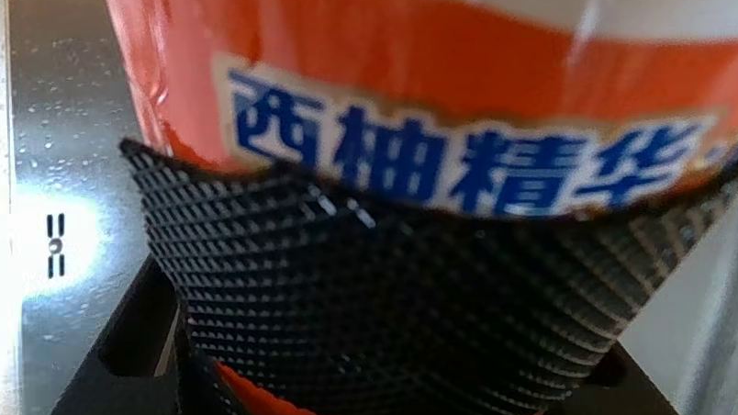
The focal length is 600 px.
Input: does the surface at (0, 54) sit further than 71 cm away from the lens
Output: Nope.
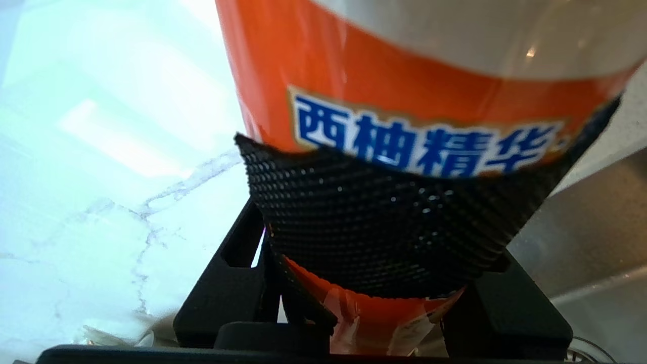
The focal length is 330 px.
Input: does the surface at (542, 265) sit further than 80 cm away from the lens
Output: Nope.
